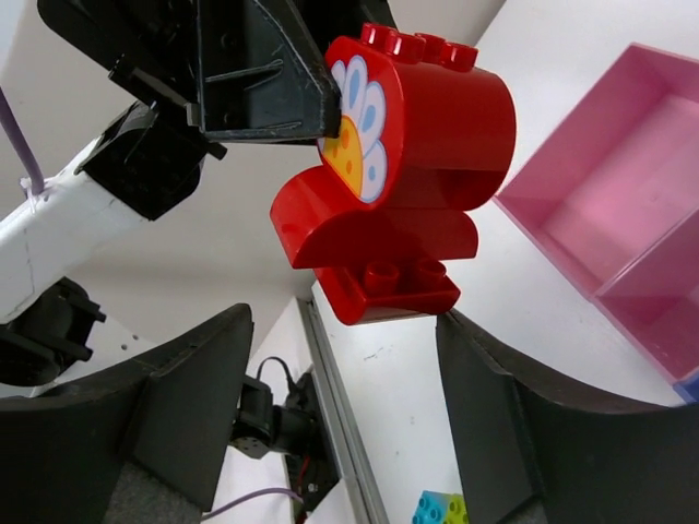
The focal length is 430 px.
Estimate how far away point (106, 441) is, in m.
0.065
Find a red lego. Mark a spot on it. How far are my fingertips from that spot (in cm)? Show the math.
Where the fingertips would meet: at (342, 314), depth ≈ 14.9 cm
Red lego: at (372, 217), depth ≈ 11.5 cm
Forward = object depth - fingertip depth = 11.5 - 14.9 = -3.4 cm
Right of the fingertips ≈ 1.0 cm
Down from the fingertips ≈ -3.0 cm
Straight-line distance = sqrt(forward^2 + right^2 + down^2) = sqrt((-3.4)^2 + 1.0^2 + (-3.0)^2) = 4.6 cm
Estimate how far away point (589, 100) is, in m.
0.366
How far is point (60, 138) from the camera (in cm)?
57.9
